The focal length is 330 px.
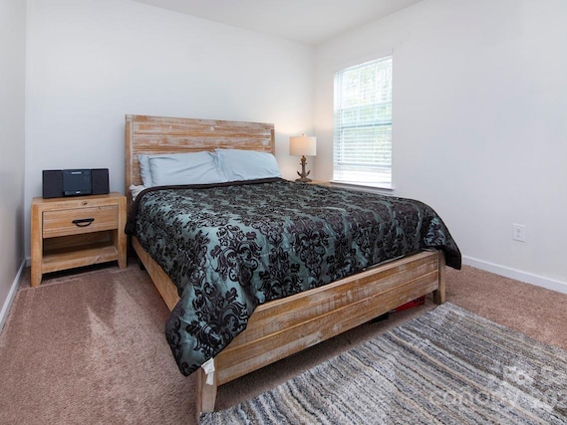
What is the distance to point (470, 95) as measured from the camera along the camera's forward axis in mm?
2661

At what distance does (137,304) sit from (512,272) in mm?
2714

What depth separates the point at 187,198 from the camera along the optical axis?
2.17m

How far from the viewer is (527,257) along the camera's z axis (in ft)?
7.98

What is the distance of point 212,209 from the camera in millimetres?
1774

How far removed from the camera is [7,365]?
147cm

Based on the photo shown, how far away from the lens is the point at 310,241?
1.48 m

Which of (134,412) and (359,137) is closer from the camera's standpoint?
(134,412)

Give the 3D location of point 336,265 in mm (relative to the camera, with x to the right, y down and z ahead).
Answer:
(250, 249, 1565)

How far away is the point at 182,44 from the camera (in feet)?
10.7

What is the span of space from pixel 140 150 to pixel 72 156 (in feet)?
1.76

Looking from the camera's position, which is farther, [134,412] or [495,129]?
[495,129]

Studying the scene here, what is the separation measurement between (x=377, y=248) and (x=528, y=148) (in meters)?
1.55

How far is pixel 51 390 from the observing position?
133 centimetres

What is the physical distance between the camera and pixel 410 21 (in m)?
3.05

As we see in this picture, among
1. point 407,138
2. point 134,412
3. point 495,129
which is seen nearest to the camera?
point 134,412

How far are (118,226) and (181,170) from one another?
0.68 metres

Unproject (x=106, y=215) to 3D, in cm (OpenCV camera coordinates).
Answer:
(-136, 2, 257)

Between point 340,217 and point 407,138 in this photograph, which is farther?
point 407,138

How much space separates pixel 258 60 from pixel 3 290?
314 centimetres

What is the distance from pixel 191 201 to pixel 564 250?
8.23 ft

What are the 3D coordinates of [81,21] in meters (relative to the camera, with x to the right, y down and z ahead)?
(-1.68, -1.59, 2.78)

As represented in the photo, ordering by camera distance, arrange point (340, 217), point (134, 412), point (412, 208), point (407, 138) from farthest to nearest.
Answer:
1. point (407, 138)
2. point (412, 208)
3. point (340, 217)
4. point (134, 412)
